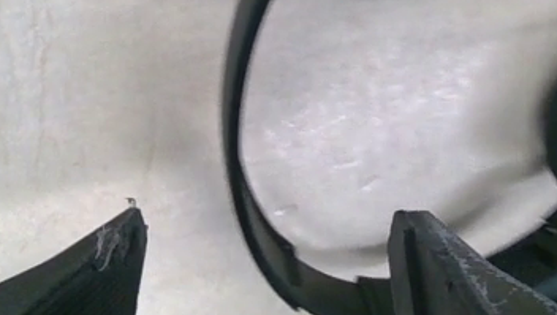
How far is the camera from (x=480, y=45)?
0.228 meters

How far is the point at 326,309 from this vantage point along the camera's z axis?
226mm

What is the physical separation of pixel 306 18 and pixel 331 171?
0.053 metres

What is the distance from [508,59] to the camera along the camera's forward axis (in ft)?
0.761

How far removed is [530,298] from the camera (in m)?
0.101

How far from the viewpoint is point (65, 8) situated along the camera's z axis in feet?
0.643

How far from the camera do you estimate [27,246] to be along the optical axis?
21.5 cm

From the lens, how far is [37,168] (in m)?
0.208

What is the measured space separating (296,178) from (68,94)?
77mm

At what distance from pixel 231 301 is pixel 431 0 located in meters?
0.121

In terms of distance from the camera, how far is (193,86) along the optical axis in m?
0.211

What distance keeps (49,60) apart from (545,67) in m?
0.166

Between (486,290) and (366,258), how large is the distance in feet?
0.460

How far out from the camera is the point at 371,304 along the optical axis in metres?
0.230

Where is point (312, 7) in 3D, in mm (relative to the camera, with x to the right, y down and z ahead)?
(11, -47, 211)

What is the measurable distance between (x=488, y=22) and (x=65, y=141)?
14.2 cm

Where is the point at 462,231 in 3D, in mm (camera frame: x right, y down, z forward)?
(68, 27, 250)

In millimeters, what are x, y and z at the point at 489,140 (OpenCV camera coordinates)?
(76, -6, 240)
